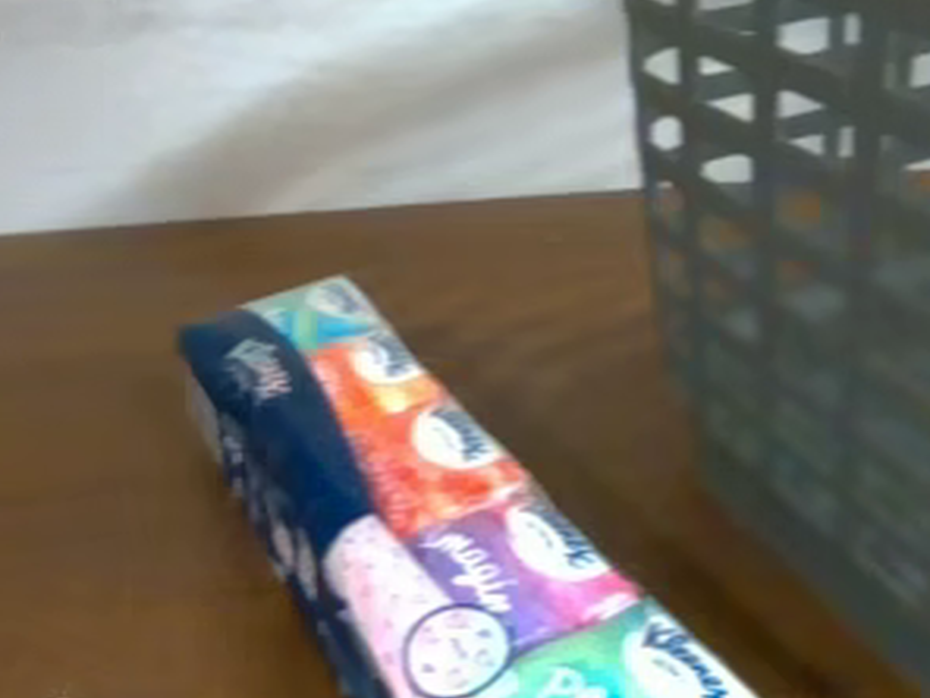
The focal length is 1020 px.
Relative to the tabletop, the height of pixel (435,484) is 0.06 metres.
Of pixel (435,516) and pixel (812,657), pixel (435,516) is higher.
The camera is 0.25 metres above the tabletop.
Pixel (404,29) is 0.11 metres above the tabletop.
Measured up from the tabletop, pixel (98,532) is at 0.00 metres.
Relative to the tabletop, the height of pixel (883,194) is 0.16 metres.
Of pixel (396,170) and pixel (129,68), pixel (129,68) is higher.
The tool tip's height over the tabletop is 0.17 metres.
